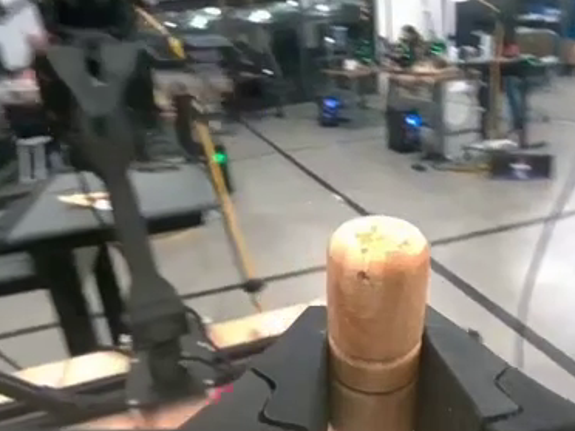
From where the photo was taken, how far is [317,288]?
2.895 metres

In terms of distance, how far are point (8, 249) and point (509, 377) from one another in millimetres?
1342

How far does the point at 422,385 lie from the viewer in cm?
8.3

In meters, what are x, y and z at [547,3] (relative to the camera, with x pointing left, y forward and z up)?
(-3.193, 6.038, 2.590)

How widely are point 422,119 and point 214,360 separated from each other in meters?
5.231

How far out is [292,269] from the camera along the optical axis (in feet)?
10.494

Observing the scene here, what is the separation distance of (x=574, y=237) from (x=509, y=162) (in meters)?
1.371

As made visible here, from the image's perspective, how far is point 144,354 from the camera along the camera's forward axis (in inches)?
28.81

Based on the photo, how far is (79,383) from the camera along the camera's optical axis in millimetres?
769

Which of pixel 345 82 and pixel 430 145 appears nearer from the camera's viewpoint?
pixel 430 145

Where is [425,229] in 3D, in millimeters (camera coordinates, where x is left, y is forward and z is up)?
(-987, 3507, -101)

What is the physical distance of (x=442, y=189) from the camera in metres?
4.295

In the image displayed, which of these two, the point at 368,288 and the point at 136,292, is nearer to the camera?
the point at 368,288

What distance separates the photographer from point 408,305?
0.253ft

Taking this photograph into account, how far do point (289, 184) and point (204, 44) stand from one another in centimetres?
465.0

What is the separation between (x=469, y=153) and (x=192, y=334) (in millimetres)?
4624

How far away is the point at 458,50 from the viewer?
184.04 inches

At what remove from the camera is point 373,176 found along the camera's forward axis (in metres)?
4.925

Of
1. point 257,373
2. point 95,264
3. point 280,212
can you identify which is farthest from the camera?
point 280,212

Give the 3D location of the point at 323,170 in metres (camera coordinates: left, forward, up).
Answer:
(-0.395, 5.344, 0.470)

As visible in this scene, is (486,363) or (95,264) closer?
(486,363)

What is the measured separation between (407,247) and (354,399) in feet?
0.092

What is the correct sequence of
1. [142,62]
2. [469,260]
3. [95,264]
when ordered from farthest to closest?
[469,260] > [95,264] > [142,62]
